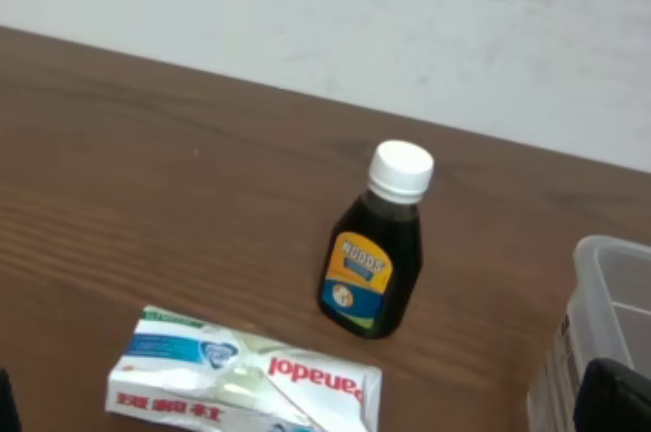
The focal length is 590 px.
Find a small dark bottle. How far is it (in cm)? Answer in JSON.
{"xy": [373, 265], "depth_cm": 31.5}
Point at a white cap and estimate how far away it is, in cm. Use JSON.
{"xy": [397, 175], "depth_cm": 29.0}
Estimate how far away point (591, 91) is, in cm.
56.4
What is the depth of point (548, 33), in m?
0.545
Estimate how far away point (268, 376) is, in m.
0.264
